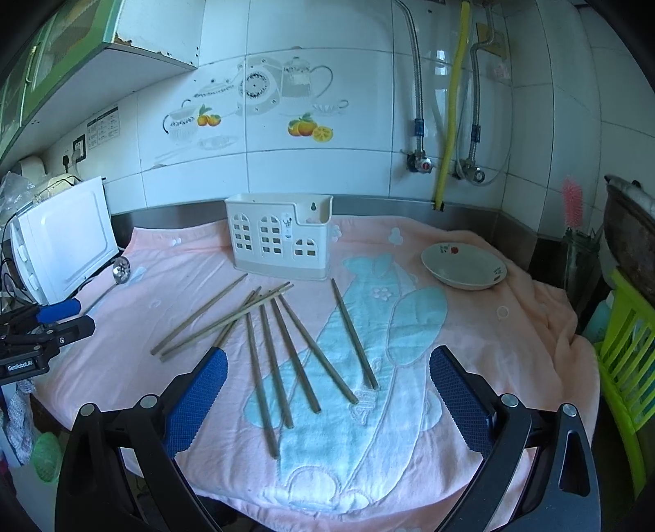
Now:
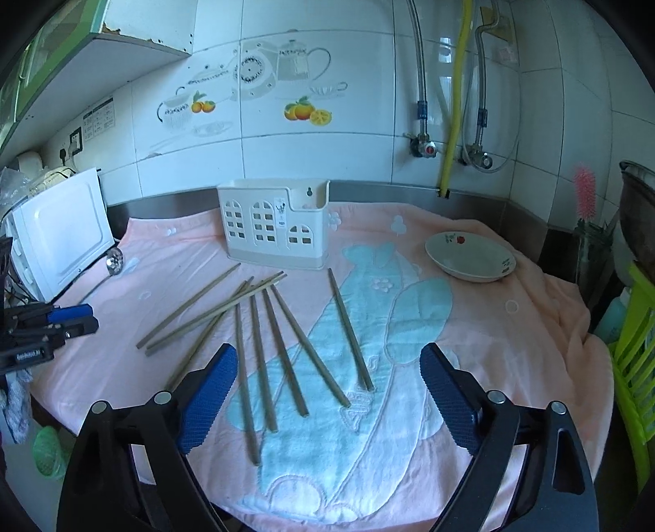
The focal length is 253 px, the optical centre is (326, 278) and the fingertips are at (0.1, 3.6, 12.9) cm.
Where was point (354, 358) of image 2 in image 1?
[359, 360]
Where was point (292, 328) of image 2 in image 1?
[301, 334]
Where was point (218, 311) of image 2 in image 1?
[230, 319]
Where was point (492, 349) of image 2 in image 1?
[485, 351]
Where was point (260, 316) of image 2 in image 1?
[270, 323]
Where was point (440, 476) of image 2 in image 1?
[441, 463]
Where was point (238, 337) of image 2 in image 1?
[251, 343]
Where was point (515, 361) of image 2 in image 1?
[505, 361]
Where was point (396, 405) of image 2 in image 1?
[399, 402]
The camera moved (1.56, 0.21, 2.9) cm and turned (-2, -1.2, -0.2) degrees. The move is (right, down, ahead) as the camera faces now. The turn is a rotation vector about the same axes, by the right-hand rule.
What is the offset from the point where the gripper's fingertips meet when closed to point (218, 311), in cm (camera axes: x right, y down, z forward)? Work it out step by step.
Match in image 1: (230, 319)
Lens distortion: too large to triangulate
Depth by eye ≈ 32.4 cm
Right of the camera ≈ -15.0 cm
Down from the camera ≈ 4.5 cm
From the fingertips = (right, down, depth) - fingertips = (-15.0, 4.5, 32.4) - (0.1, 3.6, 12.9) = (-15.1, 0.9, 19.5) cm
If I closed now, would that point be between the fingertips? no
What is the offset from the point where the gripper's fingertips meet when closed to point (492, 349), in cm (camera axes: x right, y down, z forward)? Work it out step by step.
Match in image 1: (485, 351)
Lens distortion: too large to triangulate
Depth by eye ≈ 25.9 cm
Right of the camera ≈ 20.9 cm
Down from the camera ≈ 8.9 cm
From the fingertips = (right, down, depth) - fingertips = (20.9, 8.9, 25.9) - (0.1, 3.6, 12.9) = (20.8, 5.3, 13.0) cm
If I closed now, would that point be between the fingertips? no
